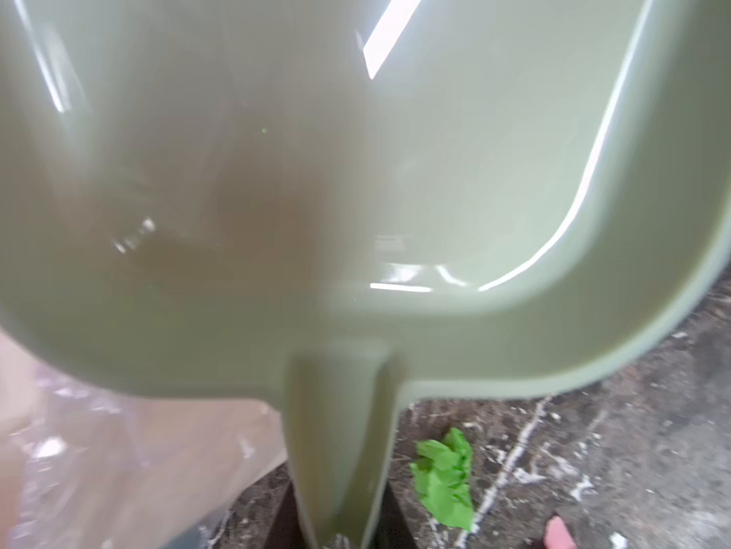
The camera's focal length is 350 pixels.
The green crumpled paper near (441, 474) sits 29.0 centimetres from the camera.
